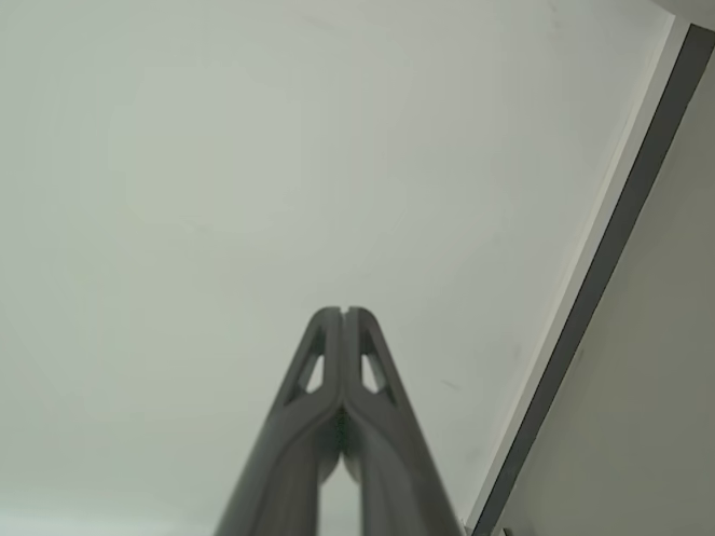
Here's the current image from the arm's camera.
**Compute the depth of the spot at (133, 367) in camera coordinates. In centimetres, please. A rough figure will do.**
Roughly 81 cm.

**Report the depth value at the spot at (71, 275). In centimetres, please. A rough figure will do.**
Roughly 72 cm from the viewpoint.

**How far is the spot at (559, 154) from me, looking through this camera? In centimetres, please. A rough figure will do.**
Looks like 69 cm.

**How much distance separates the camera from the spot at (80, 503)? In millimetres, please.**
Roughly 951 mm from the viewpoint.

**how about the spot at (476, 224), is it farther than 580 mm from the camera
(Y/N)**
Y

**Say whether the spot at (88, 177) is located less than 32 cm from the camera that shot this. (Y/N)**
N

